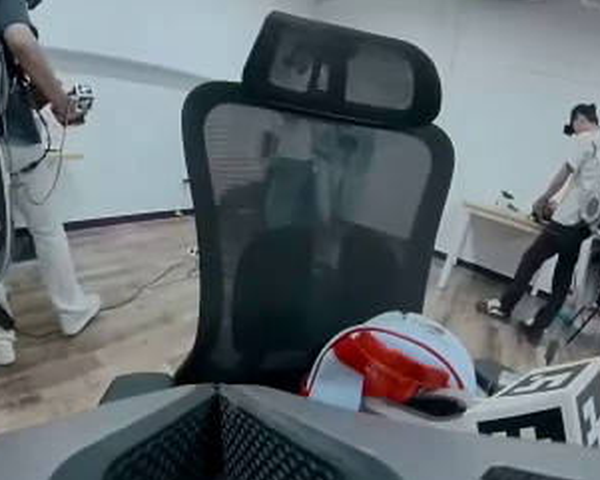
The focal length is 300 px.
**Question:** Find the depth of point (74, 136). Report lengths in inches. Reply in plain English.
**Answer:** From the viewpoint of this photo, point (74, 136) is 74.5 in away.

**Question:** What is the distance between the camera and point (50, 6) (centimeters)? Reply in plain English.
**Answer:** The distance from the camera to point (50, 6) is 133.8 cm.

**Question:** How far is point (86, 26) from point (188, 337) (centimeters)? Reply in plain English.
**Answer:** Measured point to point, point (86, 26) and point (188, 337) are 239.1 cm apart.

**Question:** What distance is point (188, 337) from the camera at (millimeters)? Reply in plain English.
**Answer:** Point (188, 337) appears at a camera distance of 1312 mm.

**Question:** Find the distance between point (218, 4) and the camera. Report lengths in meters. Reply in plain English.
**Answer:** From where the picture was taken, point (218, 4) is about 2.476 m away.

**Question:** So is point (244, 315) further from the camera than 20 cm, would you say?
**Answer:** Yep.

